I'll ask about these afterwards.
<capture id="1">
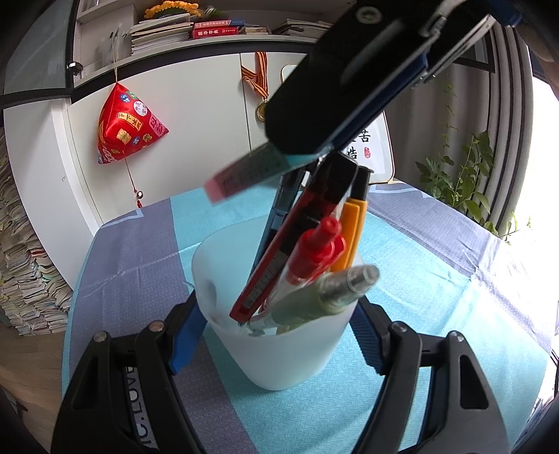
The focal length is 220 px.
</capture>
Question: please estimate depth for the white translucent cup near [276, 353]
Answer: 0.071 m.

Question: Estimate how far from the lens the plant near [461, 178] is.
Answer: 0.416 m.

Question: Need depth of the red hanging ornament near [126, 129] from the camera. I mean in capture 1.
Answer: 0.320 m.

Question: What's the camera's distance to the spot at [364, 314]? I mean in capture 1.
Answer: 0.085 m.

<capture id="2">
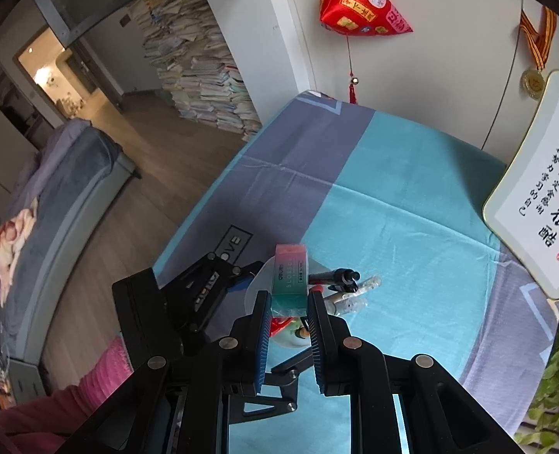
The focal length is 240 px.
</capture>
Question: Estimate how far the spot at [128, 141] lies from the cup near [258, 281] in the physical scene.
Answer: 2.158 m.

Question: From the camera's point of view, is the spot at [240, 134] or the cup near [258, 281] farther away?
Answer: The spot at [240, 134].

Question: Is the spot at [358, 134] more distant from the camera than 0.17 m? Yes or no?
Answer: Yes.

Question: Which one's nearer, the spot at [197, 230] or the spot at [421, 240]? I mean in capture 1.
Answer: The spot at [421, 240].

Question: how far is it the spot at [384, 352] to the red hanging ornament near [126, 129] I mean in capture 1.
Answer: 0.506 m.

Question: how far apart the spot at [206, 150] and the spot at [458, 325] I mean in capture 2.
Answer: 1.339 m.

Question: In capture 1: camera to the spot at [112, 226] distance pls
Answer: 0.311 m.

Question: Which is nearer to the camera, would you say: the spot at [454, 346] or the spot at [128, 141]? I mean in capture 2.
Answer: The spot at [454, 346].

